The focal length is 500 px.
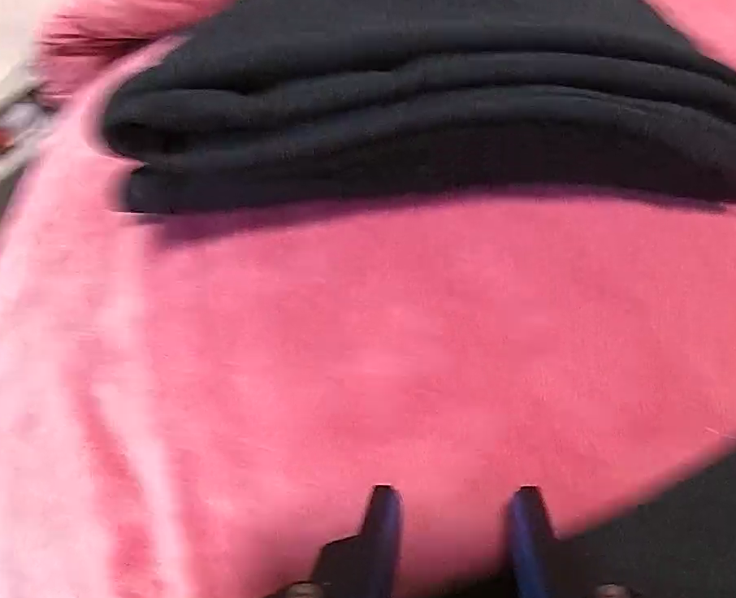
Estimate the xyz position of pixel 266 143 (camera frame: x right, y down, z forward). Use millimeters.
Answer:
(-40, -59, 181)

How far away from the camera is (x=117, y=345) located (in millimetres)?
200

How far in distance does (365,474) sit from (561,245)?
0.354ft

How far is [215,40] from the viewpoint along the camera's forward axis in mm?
191

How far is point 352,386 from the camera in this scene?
156mm

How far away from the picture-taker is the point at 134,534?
142 mm

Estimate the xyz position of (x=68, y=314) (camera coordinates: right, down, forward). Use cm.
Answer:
(-15.6, 0.2, 22.6)

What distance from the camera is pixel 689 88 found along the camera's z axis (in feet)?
0.482

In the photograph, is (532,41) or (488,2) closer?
(532,41)

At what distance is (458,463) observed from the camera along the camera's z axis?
132 millimetres

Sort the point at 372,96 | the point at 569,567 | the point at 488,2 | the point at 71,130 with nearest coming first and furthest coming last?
the point at 569,567
the point at 372,96
the point at 488,2
the point at 71,130

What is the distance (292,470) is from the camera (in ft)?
0.468

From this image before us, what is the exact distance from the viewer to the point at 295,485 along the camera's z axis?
5.50 inches

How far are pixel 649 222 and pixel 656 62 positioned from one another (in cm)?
6.5

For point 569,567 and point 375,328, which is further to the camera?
point 375,328

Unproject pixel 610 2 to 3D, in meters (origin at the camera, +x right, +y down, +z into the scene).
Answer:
(0.134, -0.186, 0.237)

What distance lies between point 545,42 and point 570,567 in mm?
166

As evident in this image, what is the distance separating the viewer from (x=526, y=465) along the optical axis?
127mm

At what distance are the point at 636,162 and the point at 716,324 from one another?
0.236ft

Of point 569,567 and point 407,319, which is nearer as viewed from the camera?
point 569,567

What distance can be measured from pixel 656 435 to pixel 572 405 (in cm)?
2.7

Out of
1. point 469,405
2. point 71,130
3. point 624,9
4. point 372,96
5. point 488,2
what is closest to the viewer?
point 469,405

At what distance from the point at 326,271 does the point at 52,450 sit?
140mm
